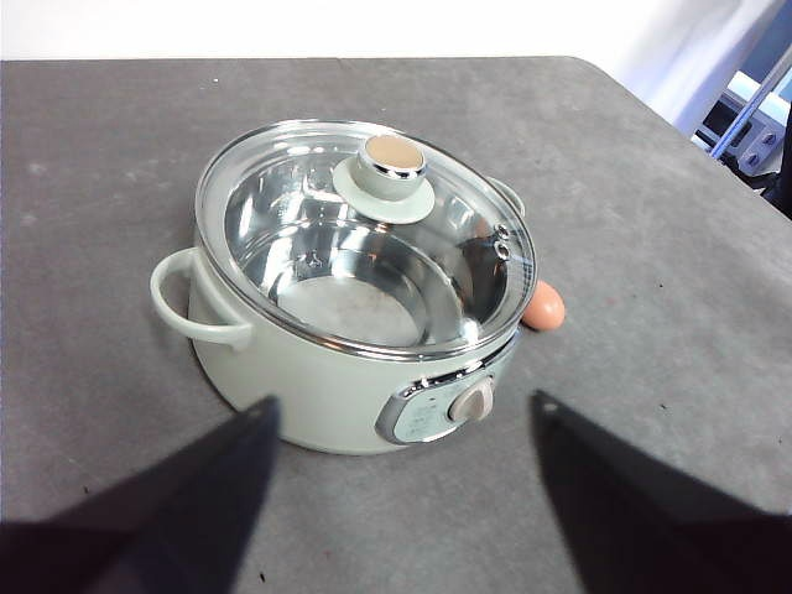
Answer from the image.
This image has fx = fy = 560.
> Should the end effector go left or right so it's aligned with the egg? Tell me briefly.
Going by the photo, right.
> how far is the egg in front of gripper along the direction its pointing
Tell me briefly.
About 38.8 cm, forward only.
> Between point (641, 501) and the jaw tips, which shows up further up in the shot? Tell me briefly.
In the shot, the jaw tips appear further up.
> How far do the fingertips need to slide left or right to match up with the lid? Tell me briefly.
4.4 cm left, more or less.
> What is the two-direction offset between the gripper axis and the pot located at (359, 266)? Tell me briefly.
Shift 4.1 cm left and 7.7 cm down.
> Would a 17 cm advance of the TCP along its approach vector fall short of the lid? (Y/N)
Y
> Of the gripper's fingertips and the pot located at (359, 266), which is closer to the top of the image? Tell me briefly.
The pot located at (359, 266) is closer to the top edge than the gripper's fingertips.
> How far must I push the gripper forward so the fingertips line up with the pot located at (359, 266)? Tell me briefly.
Approx. 36.3 cm.
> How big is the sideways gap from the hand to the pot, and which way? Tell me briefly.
Roughly 4.1 cm left.
